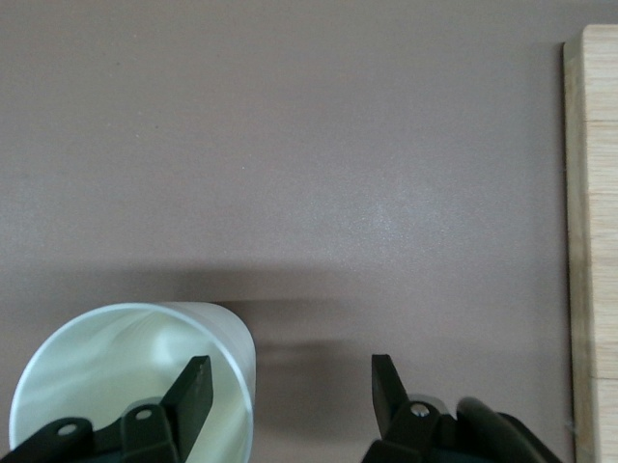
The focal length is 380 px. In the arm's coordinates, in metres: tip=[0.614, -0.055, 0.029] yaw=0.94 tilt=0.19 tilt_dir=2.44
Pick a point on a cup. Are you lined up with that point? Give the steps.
Cup: pixel (119, 356)
Going straight down, the gripper lands at: (289, 350)
Offset right in the picture ≈ -0.073 m
Offset up in the picture ≈ 0.008 m
Picture right, in the arm's axes = (cos(yaw), sin(yaw)) = (cos(0.94), sin(0.94)) = (0.590, 0.808)
Picture up, in the arm's axes = (-sin(yaw), cos(yaw)) = (-0.808, 0.590)
Move = offset right × picture right + offset up × picture up = -0.073 × (0.590, 0.808) + 0.008 × (-0.808, 0.590) = (-0.050, -0.054) m
Goal = tip + move = (0.614, -0.055) + (-0.050, -0.054) = (0.564, -0.109) m
Distance to move = √((-0.050)² + (-0.054)²) = 0.074 m
Lined up (within 0.02 m)? 0.074 ≥ 0.02, so no
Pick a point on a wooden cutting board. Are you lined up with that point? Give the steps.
Wooden cutting board: pixel (591, 55)
Going straight down, the gripper lands at: (289, 350)
Offset right in the picture ≈ 0.160 m
Offset up in the picture ≈ 0.151 m
Picture right, in the arm's axes = (cos(yaw), sin(yaw)) = (cos(0.94), sin(0.94)) = (0.590, 0.808)
Picture up, in the arm's axes = (-sin(yaw), cos(yaw)) = (-0.808, 0.590)
Move = offset right × picture right + offset up × picture up = 0.160 × (0.590, 0.808) + 0.151 × (-0.808, 0.590) = (-0.028, 0.218) m
Goal = tip + move = (0.614, -0.055) + (-0.028, 0.218) = (0.586, 0.163) m
Distance to move = √((-0.028)² + 0.218²) = 0.220 m
Lined up (within 0.02 m)? 0.220 ≥ 0.02, so no
